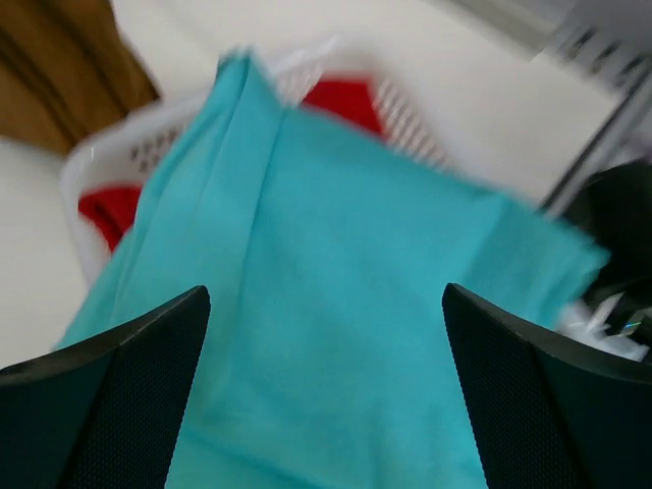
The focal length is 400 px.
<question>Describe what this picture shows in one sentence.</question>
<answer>A piece of teal fabric lies between two dark gripper fingers, in front of a white basket with red items in it, with brown material at the upper left.</answer>
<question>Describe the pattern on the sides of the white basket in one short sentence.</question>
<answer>Its sides have rows of small holes.</answer>
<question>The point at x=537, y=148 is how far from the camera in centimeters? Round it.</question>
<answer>The camera sees the point at x=537, y=148 at a depth of 40cm.</answer>
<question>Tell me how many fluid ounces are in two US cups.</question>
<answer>Two US cups hold 16 US fluid ounces.</answer>
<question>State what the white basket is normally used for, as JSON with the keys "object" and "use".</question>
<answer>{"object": "white basket", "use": "holding and carrying items such as laundry"}</answer>
